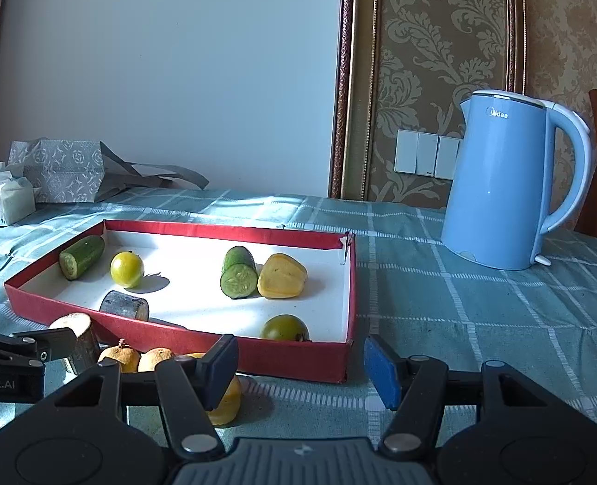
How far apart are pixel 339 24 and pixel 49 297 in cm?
67.6

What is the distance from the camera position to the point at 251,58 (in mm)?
711

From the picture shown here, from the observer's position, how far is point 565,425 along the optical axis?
0.157 ft

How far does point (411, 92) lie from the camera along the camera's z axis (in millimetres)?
636

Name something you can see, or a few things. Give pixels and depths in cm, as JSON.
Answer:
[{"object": "red tray", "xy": [296, 360], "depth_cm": 20.8}, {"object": "blue kettle", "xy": [509, 181], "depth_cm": 37.8}]

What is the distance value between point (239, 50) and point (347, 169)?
1.249 ft

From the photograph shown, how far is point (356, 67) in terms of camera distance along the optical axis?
0.626 metres

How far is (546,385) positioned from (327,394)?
7.05 inches

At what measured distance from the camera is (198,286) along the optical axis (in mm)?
323

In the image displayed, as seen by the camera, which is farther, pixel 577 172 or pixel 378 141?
pixel 378 141

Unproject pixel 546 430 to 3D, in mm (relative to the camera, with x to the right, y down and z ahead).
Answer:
(50, 37, 48)

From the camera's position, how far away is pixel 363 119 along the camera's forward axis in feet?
2.173

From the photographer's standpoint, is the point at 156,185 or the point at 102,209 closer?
the point at 102,209

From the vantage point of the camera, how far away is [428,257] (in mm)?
424

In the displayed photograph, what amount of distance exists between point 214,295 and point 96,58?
2.919 ft

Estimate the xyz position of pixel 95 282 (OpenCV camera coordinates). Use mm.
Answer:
(-212, 40, 315)

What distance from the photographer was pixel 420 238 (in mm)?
485

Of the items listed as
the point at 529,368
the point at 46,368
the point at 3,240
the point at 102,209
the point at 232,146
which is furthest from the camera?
the point at 232,146
